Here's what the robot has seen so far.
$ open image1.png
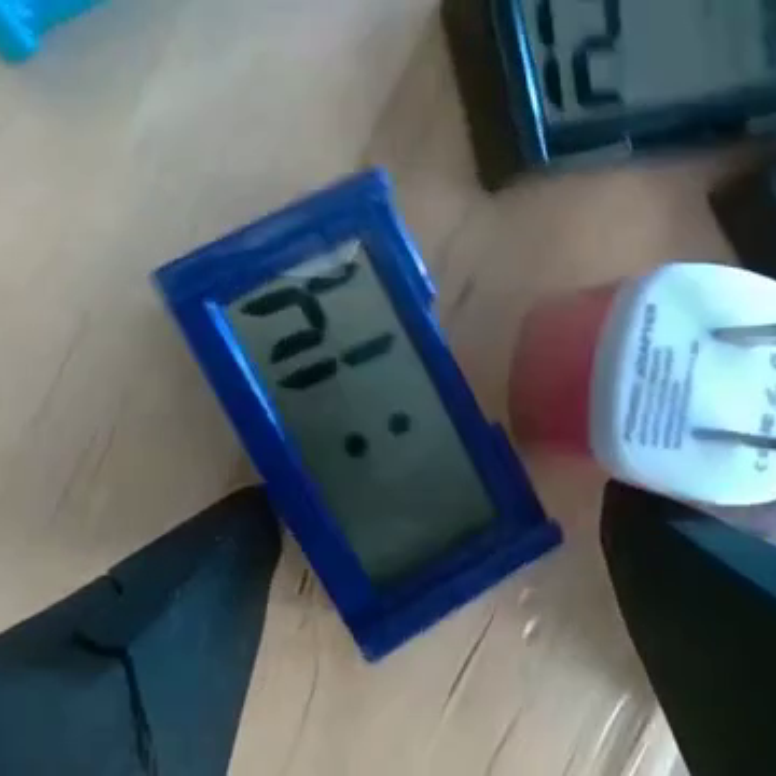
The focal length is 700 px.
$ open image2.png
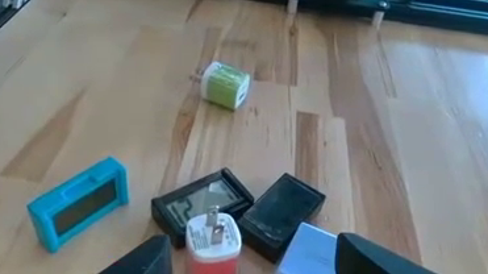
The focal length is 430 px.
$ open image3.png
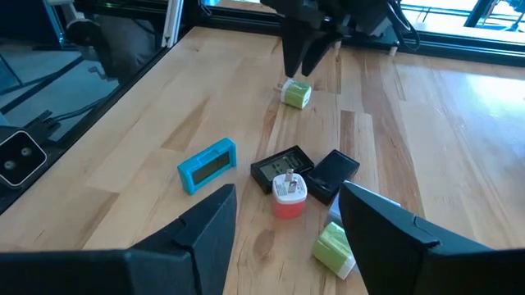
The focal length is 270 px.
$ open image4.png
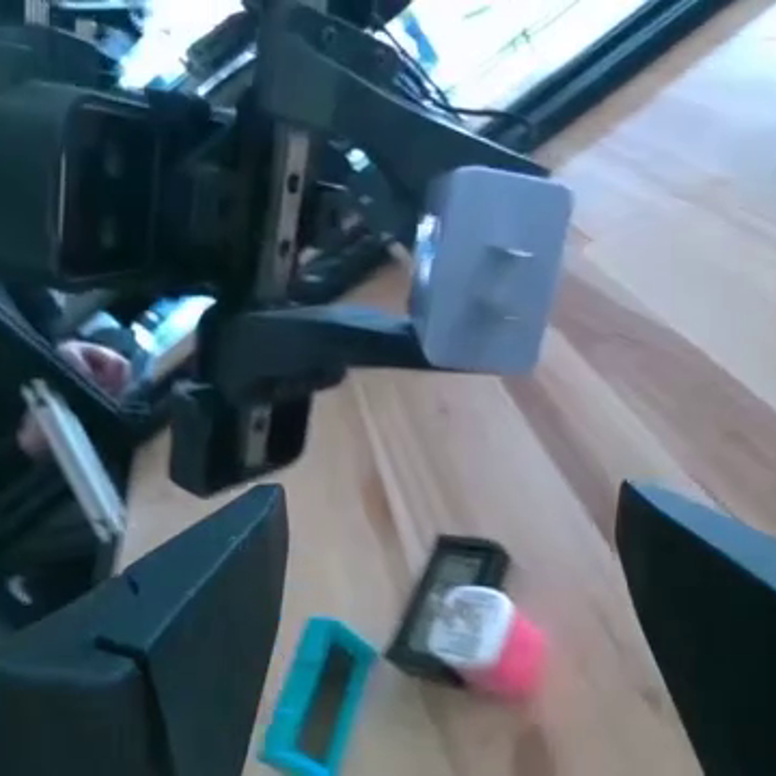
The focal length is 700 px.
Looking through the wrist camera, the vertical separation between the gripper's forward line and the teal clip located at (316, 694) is 6.6 in down.
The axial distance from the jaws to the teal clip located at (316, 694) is 5.2 in.
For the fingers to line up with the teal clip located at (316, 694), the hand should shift 1.8 in left.
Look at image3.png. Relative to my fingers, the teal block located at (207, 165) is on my left.
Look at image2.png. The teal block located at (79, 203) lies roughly 7.2 in from the fingertips.
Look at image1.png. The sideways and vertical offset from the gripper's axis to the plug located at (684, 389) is 1.0 in right and 1.0 in up.
